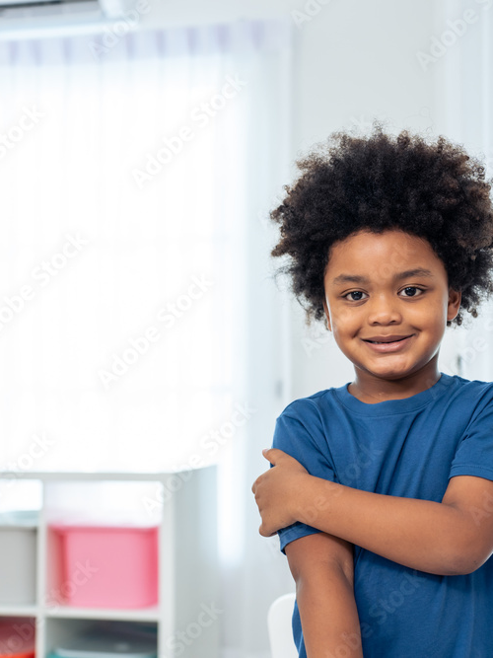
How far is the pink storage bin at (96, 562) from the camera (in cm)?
212.7
